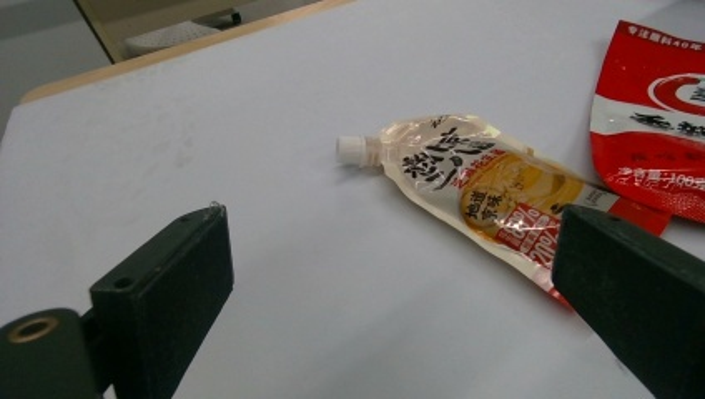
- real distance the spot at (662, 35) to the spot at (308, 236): 339 mm
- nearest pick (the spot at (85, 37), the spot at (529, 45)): The spot at (529, 45)
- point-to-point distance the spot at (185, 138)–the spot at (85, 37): 1189 mm
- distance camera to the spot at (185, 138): 277 mm
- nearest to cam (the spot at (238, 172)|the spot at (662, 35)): The spot at (238, 172)
